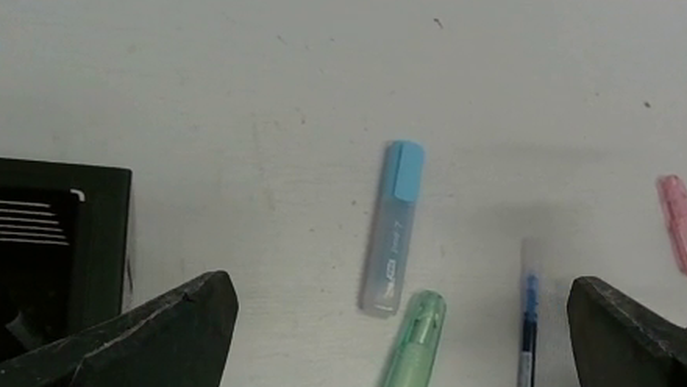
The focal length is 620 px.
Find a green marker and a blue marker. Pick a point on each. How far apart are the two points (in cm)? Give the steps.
Green marker: at (411, 358), depth ≈ 37.7 cm
Blue marker: at (394, 230), depth ≈ 39.4 cm
Offset in the image plane ≈ 7.9 cm
Depth offset = 39.4 - 37.7 = 1.7 cm
Distance = √(offset in the image plane² + depth offset²) = √(7.9² + 1.7²) = 8.1 cm
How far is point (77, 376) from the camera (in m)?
0.09
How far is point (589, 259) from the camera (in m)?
0.47
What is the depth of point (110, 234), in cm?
21.7
